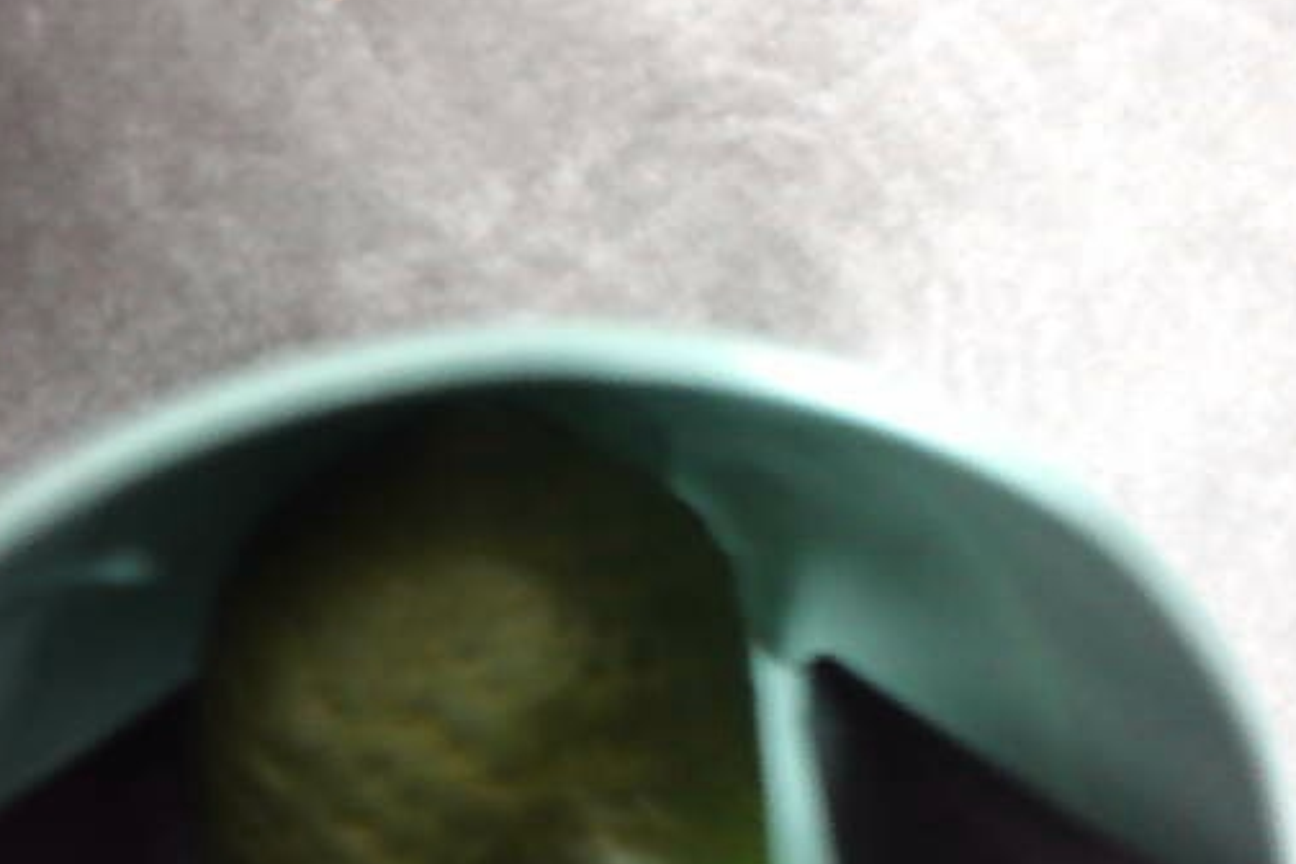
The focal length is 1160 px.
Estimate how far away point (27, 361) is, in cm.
12.2
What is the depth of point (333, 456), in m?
0.101
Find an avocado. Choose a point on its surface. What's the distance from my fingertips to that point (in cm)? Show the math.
Where the fingertips would meet: at (535, 693), depth: about 12.3 cm
Avocado: at (482, 749), depth: about 8.4 cm
Ahead = object depth - fingertip depth = 8.4 - 12.3 = -3.9 cm
Right of the fingertips: about -0.4 cm
Down from the fingertips: about -0.5 cm
Straight-line distance = sqrt(ahead^2 + right^2 + down^2) = sqrt((-3.9)^2 + (-0.4)^2 + (-0.5)^2) = 4.0 cm
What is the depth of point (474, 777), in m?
0.084
